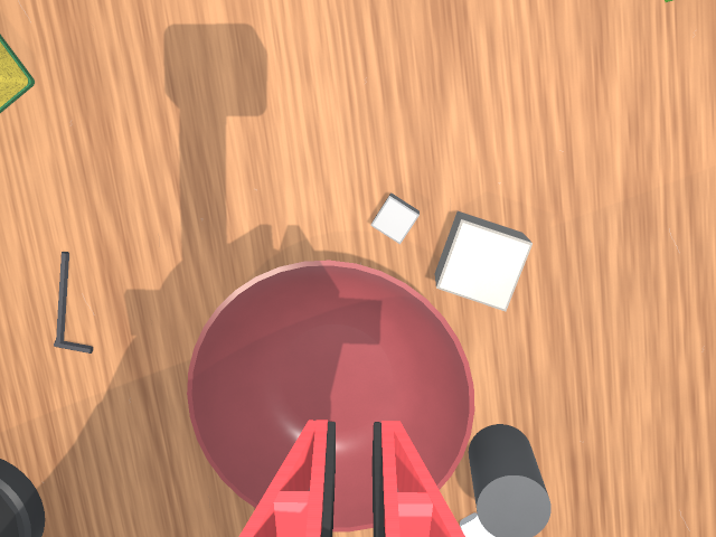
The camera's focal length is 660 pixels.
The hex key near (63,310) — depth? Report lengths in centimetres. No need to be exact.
43 cm
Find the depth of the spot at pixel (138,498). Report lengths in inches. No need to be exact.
18 in
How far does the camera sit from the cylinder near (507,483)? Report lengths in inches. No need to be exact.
14 in
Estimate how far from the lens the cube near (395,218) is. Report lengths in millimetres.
383 mm
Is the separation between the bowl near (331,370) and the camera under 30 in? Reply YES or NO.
YES
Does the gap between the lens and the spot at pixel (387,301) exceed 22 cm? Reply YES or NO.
YES
